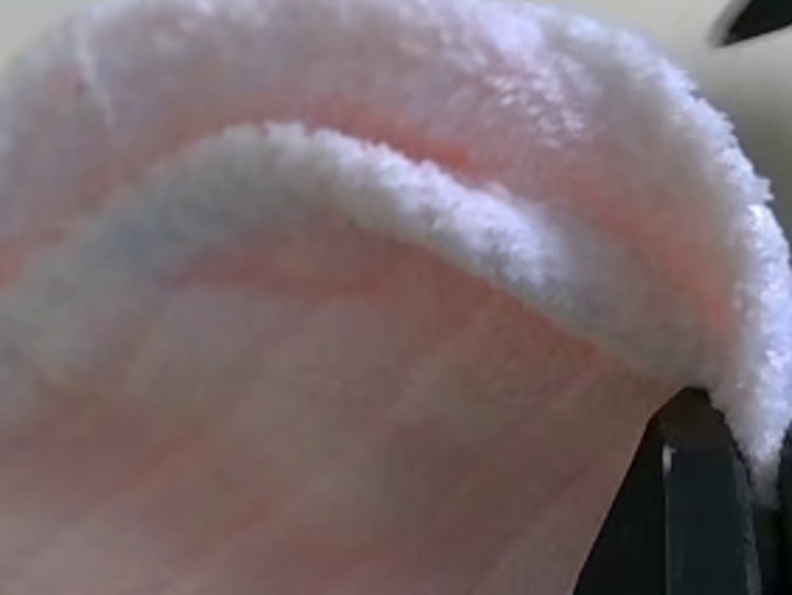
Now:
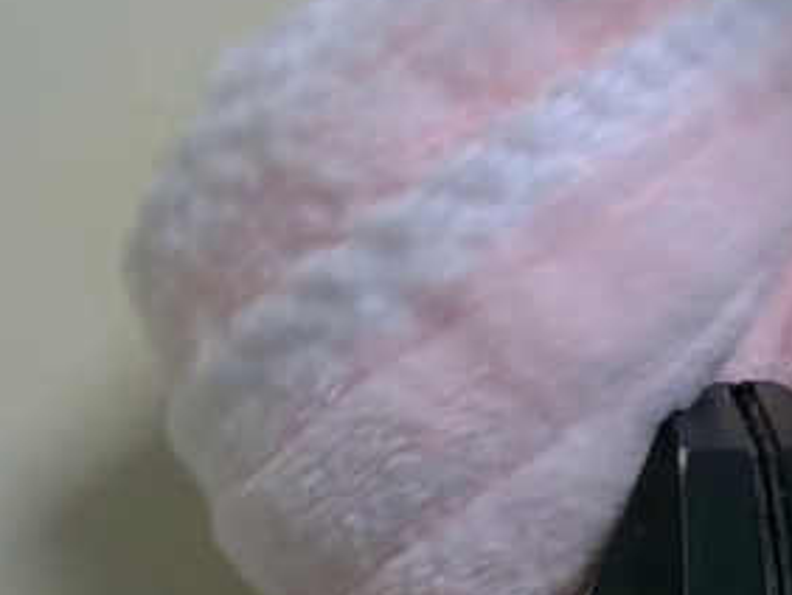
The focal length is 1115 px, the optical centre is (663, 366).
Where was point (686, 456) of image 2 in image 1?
on the gripper
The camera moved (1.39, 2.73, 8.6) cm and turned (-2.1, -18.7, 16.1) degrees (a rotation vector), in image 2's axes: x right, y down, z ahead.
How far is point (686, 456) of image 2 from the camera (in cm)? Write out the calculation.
Same point in image 1: it moves with the camera, so can't triangulate
Depth by eye ≈ 10.1 cm
